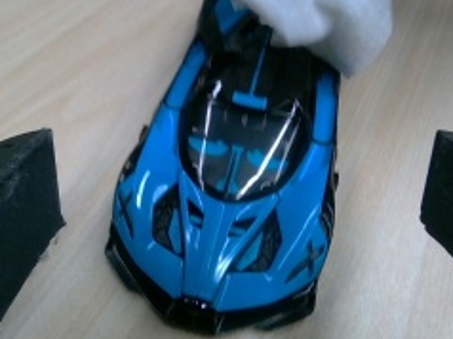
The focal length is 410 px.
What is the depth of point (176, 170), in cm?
13.2
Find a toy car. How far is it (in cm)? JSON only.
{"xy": [219, 244], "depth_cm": 11.9}
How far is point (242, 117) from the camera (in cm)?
14.3
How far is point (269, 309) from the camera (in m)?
0.116
